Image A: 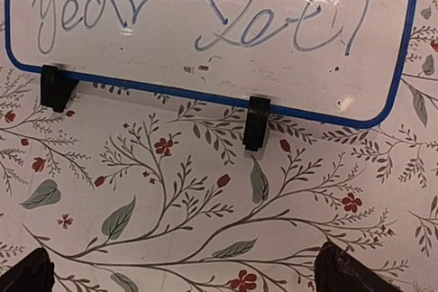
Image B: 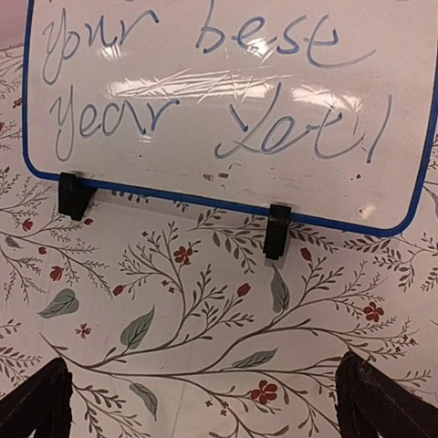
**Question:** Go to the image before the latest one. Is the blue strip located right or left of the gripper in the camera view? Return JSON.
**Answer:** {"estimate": "left"}

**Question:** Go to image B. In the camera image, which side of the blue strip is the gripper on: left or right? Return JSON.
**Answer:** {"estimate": "right"}

